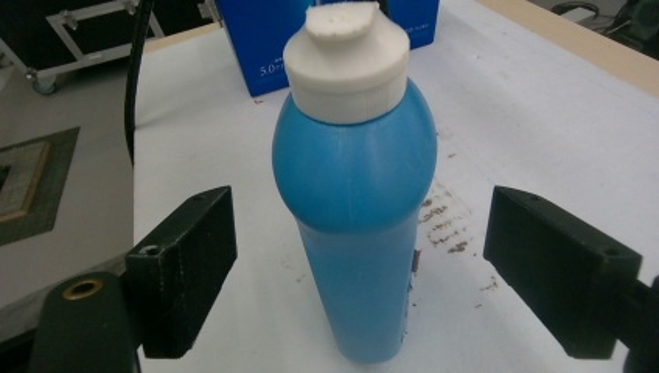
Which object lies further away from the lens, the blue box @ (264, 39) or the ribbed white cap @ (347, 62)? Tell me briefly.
The blue box, I'd say.
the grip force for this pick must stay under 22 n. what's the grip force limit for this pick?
the grip force has to stay under 22 n.
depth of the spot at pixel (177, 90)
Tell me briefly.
Close to 0.439 m.
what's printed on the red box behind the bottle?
the box is blue, and it has small white text including 5.0
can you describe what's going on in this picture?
a blue bottle with a white top stands on a white table between two black gripper jaws. a blue box sits behind it, and there are brownish marks on the table. a black case with metal trim is on the floor in the background.
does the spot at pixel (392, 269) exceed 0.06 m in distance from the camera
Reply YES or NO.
YES
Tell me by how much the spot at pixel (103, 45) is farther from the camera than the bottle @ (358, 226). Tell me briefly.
Around 1.581 m, I think.
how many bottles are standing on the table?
there's one bottle on the table.
